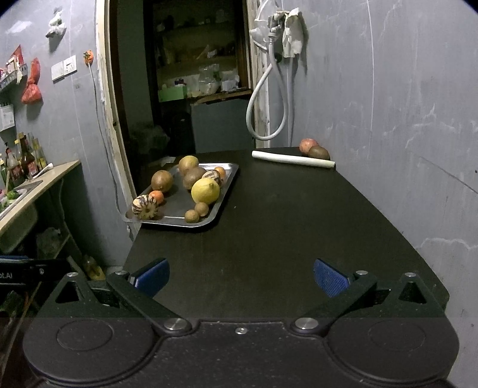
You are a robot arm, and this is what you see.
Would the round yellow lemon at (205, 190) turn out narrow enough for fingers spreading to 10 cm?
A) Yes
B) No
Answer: A) Yes
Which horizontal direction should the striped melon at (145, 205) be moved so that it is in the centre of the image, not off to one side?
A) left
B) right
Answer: B) right
